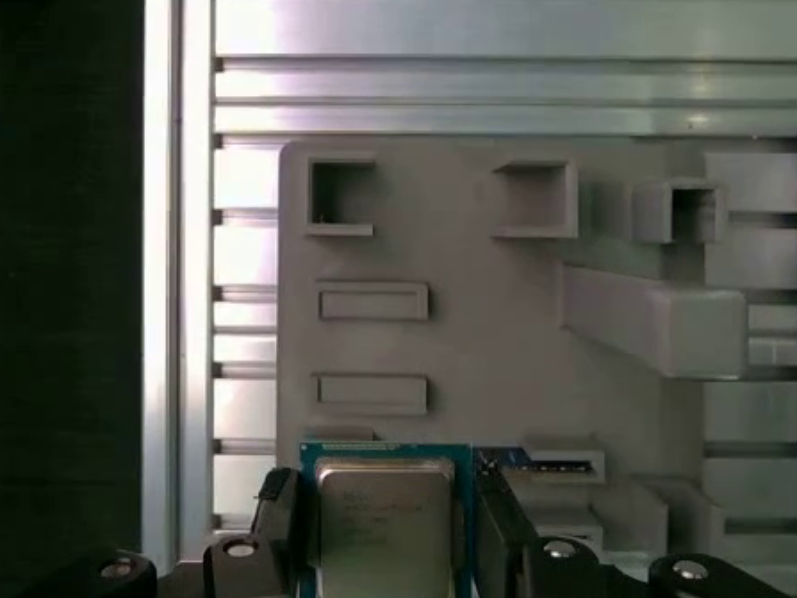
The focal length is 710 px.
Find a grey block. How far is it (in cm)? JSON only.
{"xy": [687, 331], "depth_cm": 22.0}
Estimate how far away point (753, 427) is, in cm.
36.4
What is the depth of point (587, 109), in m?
0.37
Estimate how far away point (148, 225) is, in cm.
36.8
